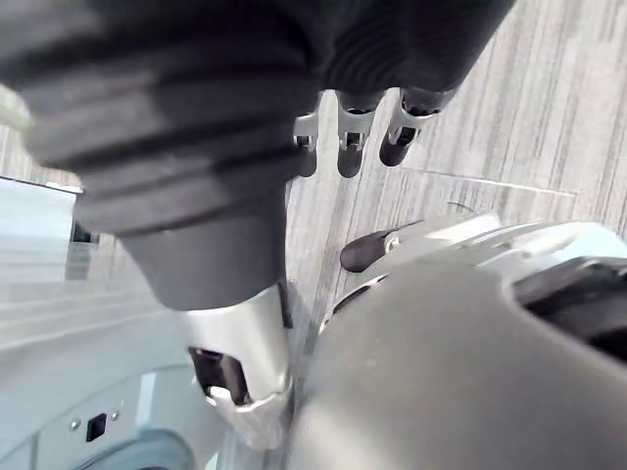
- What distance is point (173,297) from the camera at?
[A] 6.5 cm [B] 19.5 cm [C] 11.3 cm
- [A]
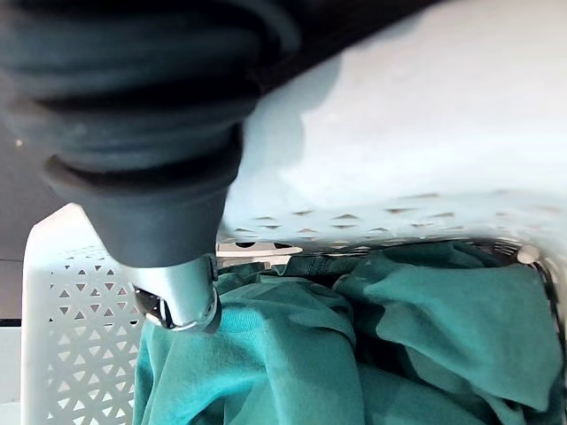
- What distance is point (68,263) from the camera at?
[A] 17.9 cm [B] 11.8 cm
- [A]
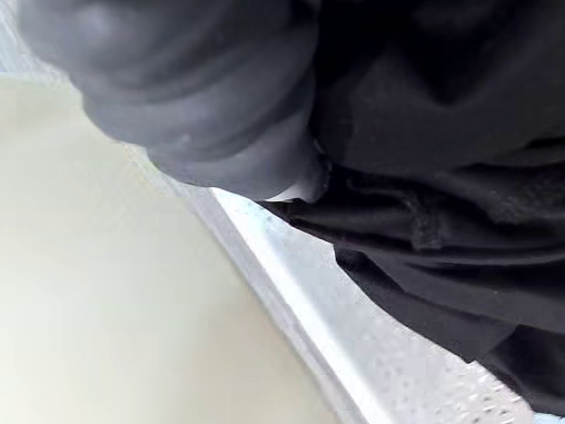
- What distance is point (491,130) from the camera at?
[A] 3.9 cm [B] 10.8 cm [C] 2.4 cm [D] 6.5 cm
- [D]
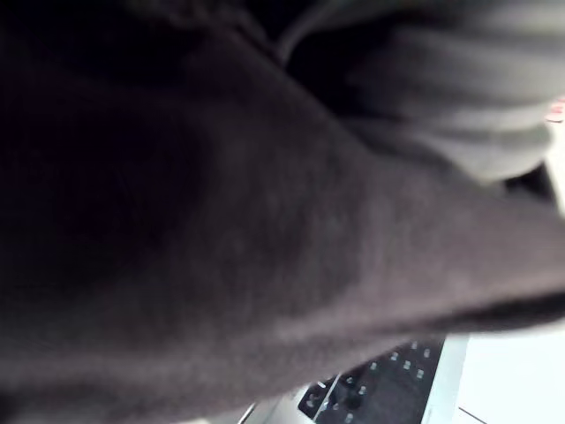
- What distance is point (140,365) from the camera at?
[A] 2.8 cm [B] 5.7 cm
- [B]
